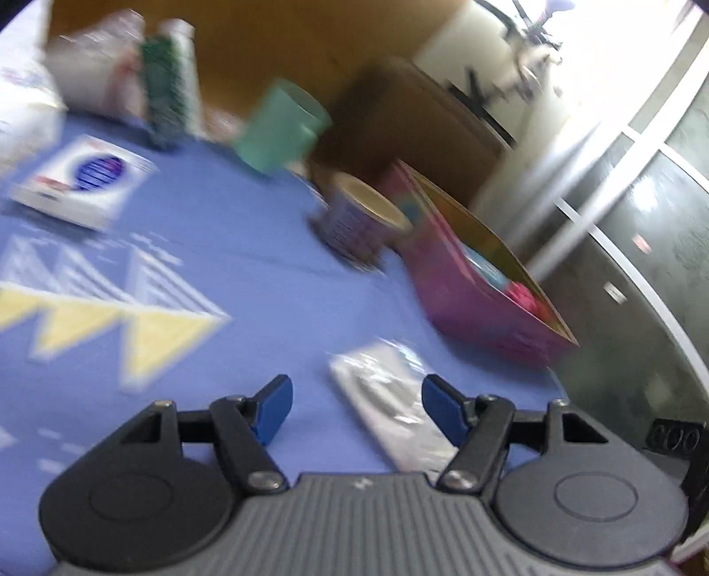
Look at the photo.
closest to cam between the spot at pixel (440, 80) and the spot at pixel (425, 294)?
the spot at pixel (425, 294)
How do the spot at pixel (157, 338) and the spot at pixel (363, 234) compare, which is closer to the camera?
the spot at pixel (157, 338)
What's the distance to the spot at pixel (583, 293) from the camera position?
57.3 centimetres
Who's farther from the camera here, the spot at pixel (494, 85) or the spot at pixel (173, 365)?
the spot at pixel (494, 85)
